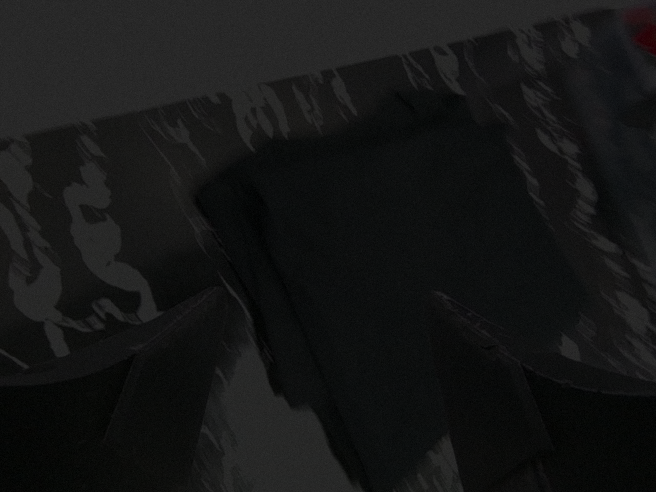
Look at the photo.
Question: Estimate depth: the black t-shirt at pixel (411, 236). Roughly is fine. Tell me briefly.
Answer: Looks like 31 centimeters.

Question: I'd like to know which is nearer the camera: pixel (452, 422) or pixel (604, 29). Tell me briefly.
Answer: The nearer one is pixel (452, 422).

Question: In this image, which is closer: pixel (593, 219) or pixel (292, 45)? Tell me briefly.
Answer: Pixel (292, 45), it seems.

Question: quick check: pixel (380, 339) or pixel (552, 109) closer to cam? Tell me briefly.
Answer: pixel (380, 339)

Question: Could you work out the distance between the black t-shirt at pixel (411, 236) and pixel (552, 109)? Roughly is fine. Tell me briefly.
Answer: approx 29 centimeters

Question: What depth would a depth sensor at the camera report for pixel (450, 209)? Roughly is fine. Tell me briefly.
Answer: Roughly 34 centimeters.

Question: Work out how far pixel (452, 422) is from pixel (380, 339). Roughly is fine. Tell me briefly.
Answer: I get 16 centimeters.

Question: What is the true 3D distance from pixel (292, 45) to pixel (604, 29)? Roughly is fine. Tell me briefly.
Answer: They're about 48 centimeters apart.

